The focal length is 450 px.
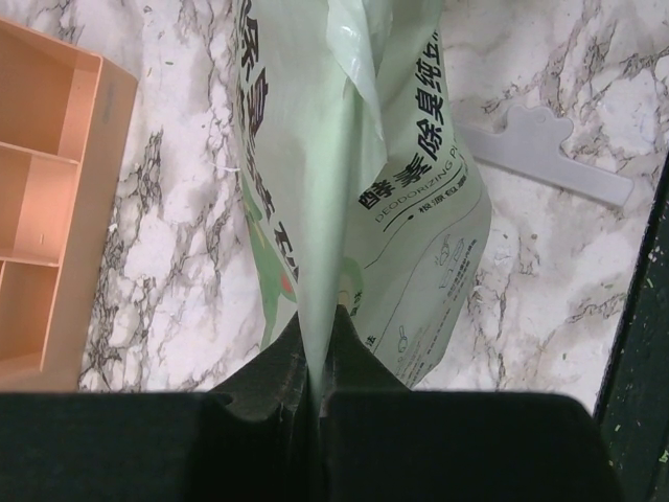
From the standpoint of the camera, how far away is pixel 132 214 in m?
0.38

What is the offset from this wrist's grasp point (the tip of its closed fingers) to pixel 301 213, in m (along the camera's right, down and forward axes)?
(-0.004, -0.029, -0.045)

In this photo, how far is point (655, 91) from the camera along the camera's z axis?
1.004ft

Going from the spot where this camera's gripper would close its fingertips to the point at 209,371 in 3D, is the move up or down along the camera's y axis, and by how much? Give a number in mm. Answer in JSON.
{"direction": "down", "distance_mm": 77}

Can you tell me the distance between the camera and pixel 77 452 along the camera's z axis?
0.03 m

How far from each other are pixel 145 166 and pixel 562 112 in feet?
1.07

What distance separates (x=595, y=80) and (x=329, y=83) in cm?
29.8

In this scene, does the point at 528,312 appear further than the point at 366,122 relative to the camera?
Yes

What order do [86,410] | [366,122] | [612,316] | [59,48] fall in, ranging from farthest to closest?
[59,48] → [612,316] → [366,122] → [86,410]

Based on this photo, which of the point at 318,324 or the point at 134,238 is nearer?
the point at 318,324

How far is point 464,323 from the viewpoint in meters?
0.33

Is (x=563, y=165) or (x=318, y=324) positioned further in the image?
(x=563, y=165)

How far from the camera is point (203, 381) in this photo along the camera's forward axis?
36.6cm

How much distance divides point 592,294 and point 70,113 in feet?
1.45

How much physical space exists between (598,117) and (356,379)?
31.5 centimetres

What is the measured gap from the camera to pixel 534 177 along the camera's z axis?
1.038ft

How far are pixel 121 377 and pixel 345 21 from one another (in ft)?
1.22

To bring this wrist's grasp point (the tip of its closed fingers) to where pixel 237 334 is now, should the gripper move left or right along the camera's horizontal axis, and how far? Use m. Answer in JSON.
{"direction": "left", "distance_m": 0.073}

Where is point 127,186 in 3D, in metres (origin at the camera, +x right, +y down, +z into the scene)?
(-0.174, -0.054, 0.383)

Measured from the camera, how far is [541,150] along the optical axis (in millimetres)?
313

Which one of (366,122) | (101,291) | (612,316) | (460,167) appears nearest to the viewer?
(366,122)

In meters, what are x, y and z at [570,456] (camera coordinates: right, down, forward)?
(0.017, 0.014, 0.031)

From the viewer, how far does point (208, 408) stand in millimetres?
35

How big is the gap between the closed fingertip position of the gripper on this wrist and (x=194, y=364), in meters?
0.26

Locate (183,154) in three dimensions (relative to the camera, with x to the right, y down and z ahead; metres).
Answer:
(-0.123, -0.079, 0.374)

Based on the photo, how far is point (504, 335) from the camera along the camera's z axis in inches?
12.68

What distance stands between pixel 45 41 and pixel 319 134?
1.112 ft
